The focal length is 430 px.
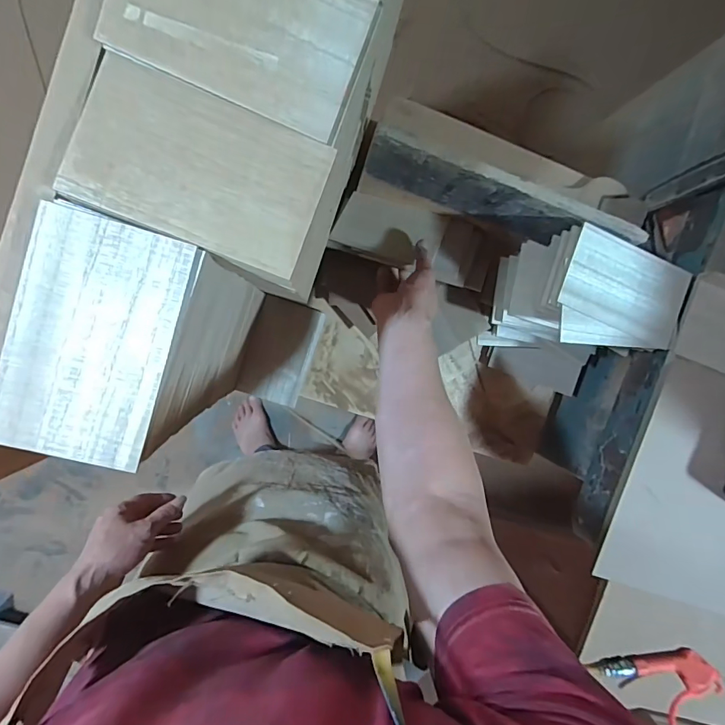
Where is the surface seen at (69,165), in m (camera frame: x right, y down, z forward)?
(-0.188, -0.126, 0.278)

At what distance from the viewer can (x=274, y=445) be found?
133.2 centimetres

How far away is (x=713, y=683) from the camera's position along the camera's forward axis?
699mm

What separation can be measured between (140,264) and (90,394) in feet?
0.300

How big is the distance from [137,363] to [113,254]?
72 millimetres

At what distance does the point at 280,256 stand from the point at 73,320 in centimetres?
14.0

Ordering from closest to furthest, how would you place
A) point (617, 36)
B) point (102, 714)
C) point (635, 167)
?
1. point (102, 714)
2. point (635, 167)
3. point (617, 36)

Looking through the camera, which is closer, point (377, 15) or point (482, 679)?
point (482, 679)

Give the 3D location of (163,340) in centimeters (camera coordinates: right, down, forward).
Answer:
(-13.3, -1.5, 29.1)

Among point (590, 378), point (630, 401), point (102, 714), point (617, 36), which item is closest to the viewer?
point (102, 714)

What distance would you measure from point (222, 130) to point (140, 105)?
5.3cm

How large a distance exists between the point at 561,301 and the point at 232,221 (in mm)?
380

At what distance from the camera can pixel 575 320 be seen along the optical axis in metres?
0.501

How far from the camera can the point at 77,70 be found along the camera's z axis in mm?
287

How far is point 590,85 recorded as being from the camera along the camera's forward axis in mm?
1108

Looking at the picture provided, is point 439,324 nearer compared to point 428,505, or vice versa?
point 428,505

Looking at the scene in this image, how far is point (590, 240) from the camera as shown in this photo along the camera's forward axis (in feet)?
1.644

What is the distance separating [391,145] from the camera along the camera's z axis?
48.2 centimetres

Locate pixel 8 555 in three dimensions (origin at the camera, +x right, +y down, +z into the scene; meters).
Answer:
(-1.047, 0.570, 1.283)

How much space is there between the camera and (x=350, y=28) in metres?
0.289

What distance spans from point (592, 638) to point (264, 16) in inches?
36.17

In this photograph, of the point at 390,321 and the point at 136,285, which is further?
the point at 390,321

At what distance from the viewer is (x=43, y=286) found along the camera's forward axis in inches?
10.89
